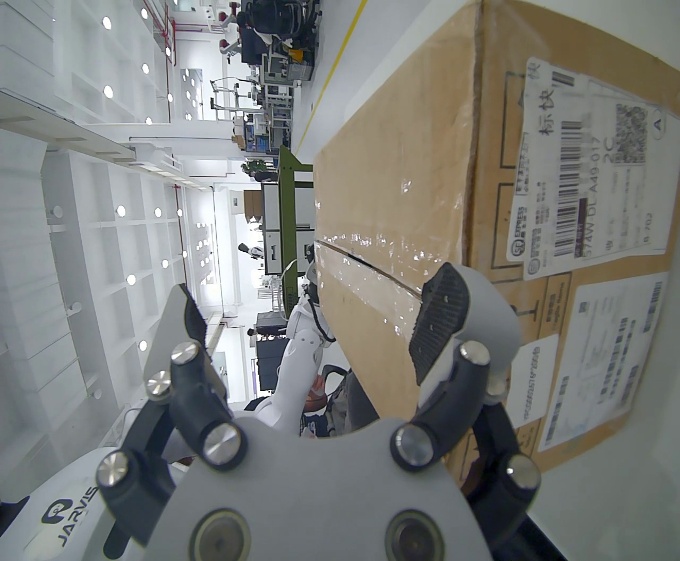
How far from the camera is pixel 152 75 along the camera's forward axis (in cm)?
527.7

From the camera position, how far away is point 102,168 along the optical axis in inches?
169.94

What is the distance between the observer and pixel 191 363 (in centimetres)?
7.5

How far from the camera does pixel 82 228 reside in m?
3.878

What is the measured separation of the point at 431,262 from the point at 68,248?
5.557m

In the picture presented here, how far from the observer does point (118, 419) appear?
422.3 cm

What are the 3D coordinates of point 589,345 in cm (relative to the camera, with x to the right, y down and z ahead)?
(13.2, 3.8, 11.6)

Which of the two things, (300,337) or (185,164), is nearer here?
(300,337)

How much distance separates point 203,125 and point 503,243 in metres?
6.244

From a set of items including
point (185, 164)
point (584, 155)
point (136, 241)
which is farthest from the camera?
point (185, 164)

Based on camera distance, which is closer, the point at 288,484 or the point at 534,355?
the point at 288,484

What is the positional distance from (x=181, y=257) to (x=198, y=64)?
4634mm

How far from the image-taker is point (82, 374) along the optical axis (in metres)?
4.012

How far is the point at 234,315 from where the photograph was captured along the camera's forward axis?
6.296 metres

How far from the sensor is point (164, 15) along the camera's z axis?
524.1 cm

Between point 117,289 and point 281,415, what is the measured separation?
5605 millimetres

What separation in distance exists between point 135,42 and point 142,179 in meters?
2.700

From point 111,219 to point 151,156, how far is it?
55.11 inches

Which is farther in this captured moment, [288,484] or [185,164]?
[185,164]

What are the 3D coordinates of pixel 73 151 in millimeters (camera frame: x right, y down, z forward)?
(-4041, -1878, 3717)

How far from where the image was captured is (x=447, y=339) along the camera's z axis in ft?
0.261

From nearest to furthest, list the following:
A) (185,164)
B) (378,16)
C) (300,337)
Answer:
(300,337) → (378,16) → (185,164)

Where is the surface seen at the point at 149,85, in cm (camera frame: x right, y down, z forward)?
(-393.1, -404.0, 522.6)
